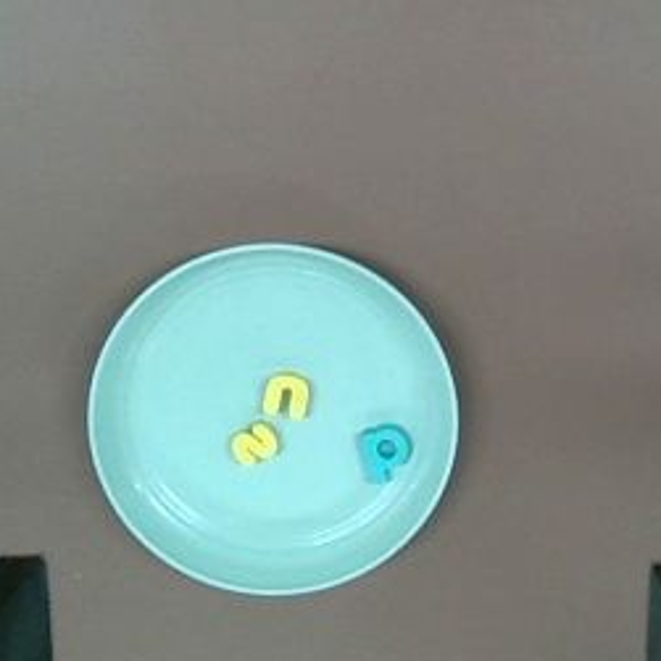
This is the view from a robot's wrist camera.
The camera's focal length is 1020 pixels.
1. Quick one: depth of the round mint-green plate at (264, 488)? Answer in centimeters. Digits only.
57.2
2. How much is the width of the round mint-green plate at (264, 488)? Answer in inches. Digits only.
7.7
